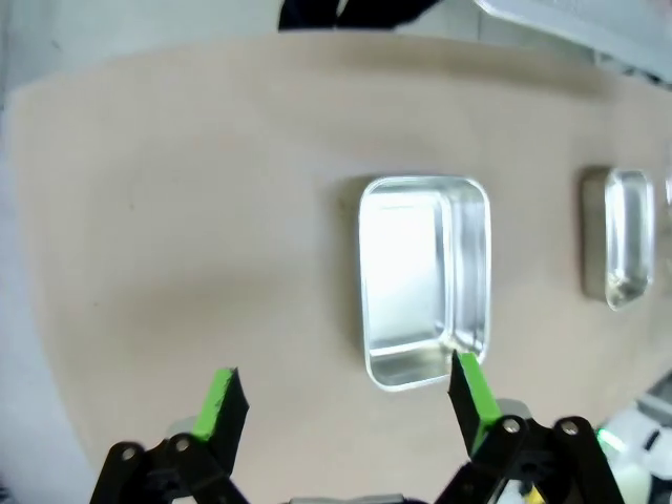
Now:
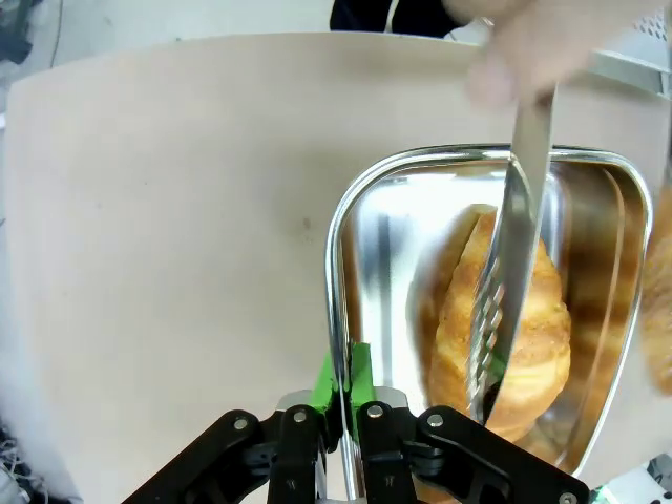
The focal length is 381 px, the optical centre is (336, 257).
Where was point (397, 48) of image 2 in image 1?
[400, 47]
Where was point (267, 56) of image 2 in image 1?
[290, 55]
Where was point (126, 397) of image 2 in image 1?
[173, 404]
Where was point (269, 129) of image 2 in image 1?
[299, 122]
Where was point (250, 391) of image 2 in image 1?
[302, 372]
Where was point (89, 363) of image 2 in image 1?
[130, 376]
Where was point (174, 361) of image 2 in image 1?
[224, 356]
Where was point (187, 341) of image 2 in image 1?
[237, 333]
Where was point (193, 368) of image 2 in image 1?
[244, 359]
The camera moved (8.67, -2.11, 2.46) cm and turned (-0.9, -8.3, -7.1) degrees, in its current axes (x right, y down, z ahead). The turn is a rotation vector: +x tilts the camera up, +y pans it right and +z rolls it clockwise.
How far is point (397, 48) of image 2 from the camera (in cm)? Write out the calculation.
Match in image 1: (400, 47)
Lens distortion: too large to triangulate
Estimated depth ~ 30.5 cm
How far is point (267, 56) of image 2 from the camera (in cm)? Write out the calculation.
Match in image 1: (290, 55)
Lens distortion: too large to triangulate
Estimated depth ~ 29.5 cm
